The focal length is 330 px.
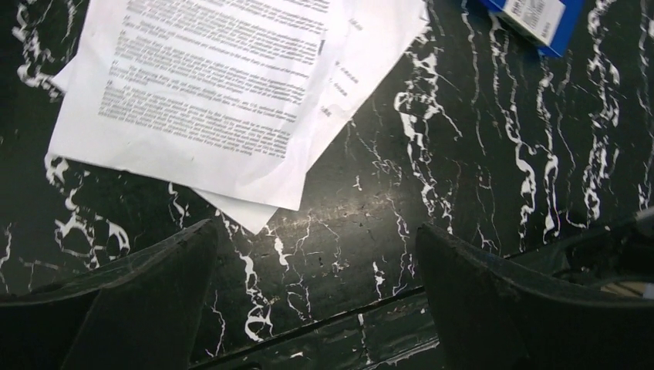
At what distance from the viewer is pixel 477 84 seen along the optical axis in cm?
37.3

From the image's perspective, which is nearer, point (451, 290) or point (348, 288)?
point (451, 290)

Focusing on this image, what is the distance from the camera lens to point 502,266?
0.305 ft

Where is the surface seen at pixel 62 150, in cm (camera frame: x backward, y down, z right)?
(-26.4, -3.0, -20.7)

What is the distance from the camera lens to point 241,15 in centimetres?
29.6

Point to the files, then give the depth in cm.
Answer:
(208, 92), 29.5 cm

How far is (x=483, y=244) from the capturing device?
39.5cm

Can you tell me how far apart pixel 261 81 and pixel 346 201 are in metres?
0.143

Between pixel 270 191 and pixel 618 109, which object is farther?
pixel 618 109

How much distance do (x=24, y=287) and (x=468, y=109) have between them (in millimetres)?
455

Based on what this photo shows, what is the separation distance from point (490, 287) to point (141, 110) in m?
0.292

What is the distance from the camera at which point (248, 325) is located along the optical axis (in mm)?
325

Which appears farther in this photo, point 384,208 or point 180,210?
point 384,208

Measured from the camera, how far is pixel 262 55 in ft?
0.999

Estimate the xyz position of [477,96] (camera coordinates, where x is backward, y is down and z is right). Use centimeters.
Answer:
(-37.5, -10.4, 17.7)

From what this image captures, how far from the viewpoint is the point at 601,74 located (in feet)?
1.384

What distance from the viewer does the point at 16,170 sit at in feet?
0.861

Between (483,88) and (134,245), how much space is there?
39.4cm
